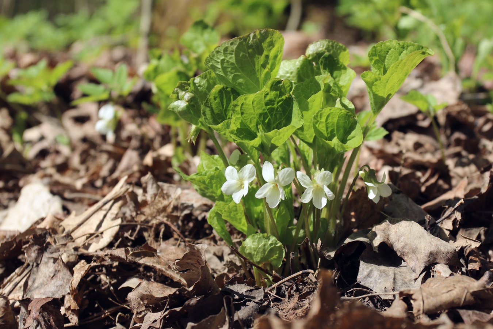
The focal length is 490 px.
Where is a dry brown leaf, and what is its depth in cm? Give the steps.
Location: (413, 244)
Edge pixels: (373, 228), (459, 263)
Size in the image = sqrt((459 - 373)^2 + (263 - 228)^2) = 93 px
Actual size: about 4.8 cm
Distance = focal length * actual size / size in the image = 490 * 4.8 / 93 = 25.3 cm
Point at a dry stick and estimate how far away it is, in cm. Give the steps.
Location: (369, 295)
Edge pixels: (340, 299), (398, 292)
Size in the image = sqrt((398 - 340)^2 + (299 - 292)^2) = 58 px
Actual size: about 2.8 cm
Distance = focal length * actual size / size in the image = 490 * 2.8 / 58 = 23.7 cm
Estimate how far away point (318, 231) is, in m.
0.263
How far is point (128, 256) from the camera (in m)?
0.282
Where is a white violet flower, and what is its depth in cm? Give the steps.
Location: (274, 184)
Edge pixels: (267, 203), (285, 167)
Size in the image = sqrt((285 - 267)^2 + (203 - 167)^2) = 40 px
Actual size: about 1.8 cm
Distance = focal length * actual size / size in the image = 490 * 1.8 / 40 = 22.1 cm
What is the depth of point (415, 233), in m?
0.255
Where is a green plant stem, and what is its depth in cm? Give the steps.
Location: (352, 161)
Edge pixels: (339, 217), (372, 111)
Size in the image = sqrt((372 - 339)^2 + (217 - 111)^2) = 111 px
Actual size: about 5.8 cm
Distance = focal length * actual size / size in the image = 490 * 5.8 / 111 = 25.6 cm
